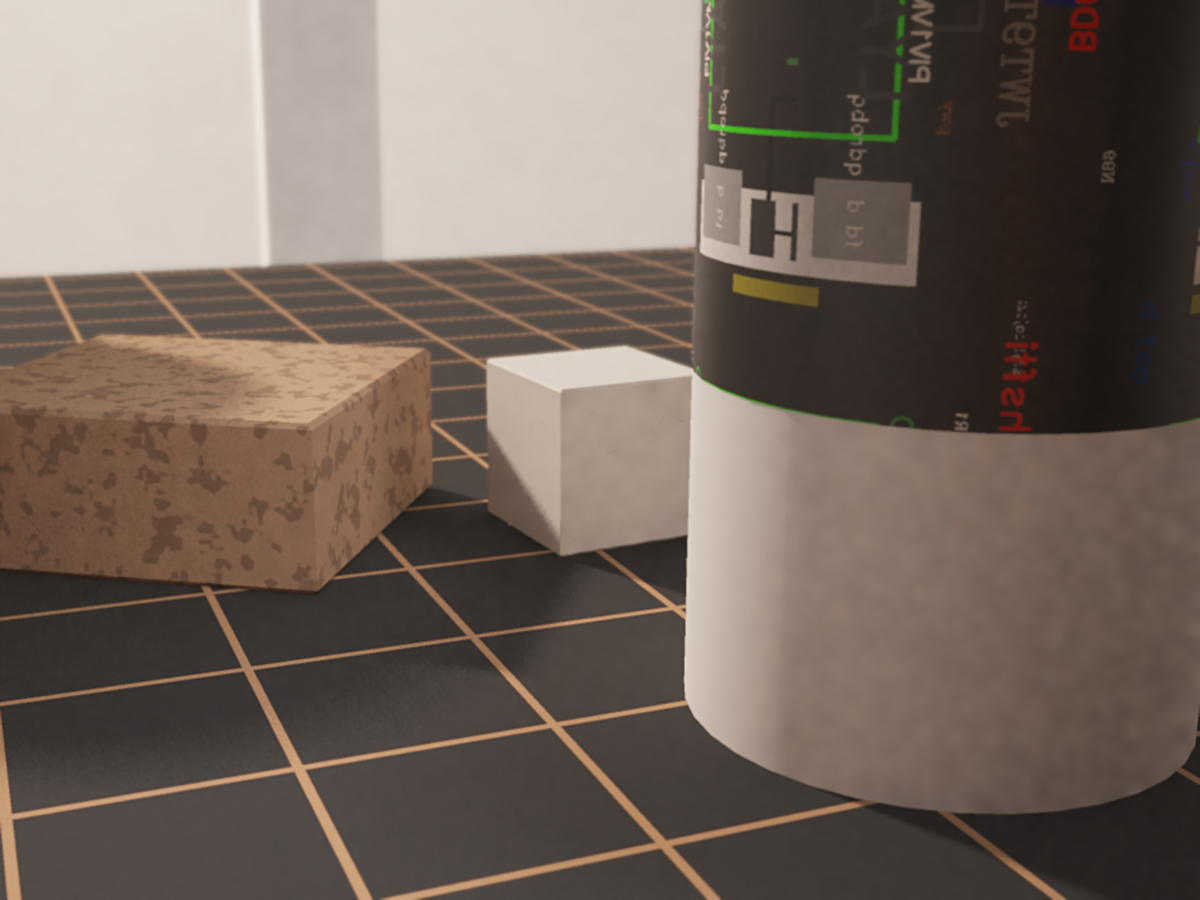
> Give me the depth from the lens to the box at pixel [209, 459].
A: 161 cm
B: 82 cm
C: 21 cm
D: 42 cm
C
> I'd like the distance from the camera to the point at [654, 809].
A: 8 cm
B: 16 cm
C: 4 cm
B
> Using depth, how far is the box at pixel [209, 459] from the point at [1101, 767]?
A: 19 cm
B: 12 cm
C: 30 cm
B
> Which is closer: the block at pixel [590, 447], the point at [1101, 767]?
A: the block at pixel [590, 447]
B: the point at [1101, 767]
B
